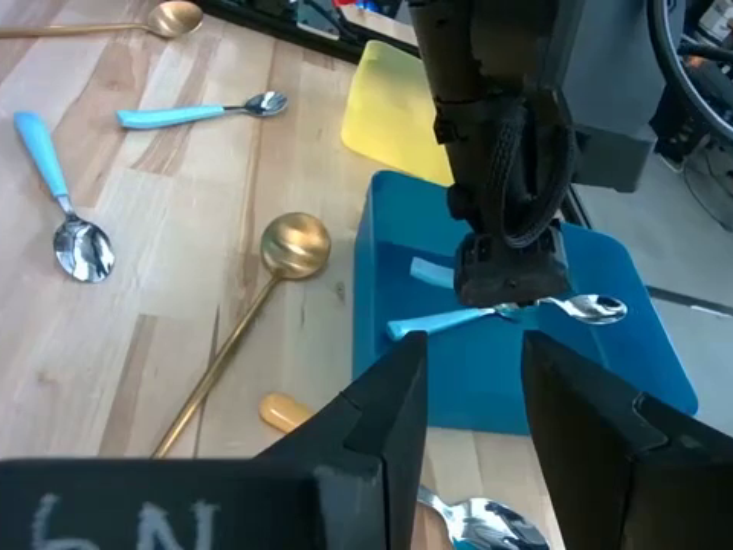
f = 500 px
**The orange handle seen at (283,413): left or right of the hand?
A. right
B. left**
B

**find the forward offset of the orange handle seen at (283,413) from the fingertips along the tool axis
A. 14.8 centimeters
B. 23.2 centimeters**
A

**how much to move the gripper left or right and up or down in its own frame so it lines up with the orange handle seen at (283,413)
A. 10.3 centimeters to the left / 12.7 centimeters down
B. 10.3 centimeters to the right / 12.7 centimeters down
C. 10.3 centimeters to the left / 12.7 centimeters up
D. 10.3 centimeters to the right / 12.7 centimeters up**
A

